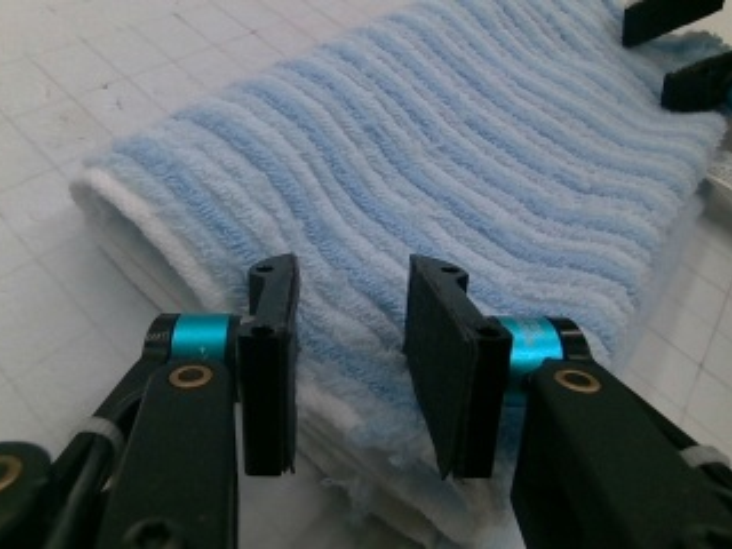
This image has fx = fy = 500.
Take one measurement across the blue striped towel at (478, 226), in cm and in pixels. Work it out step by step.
Physical span ~ 12.7 cm
Edges: (243, 83), (633, 321)
Span in pixels = sqrt((633 - 243)**2 + (321 - 83)**2) = 457 px
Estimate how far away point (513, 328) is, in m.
0.078
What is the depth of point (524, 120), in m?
0.189
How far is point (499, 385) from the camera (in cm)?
7.2
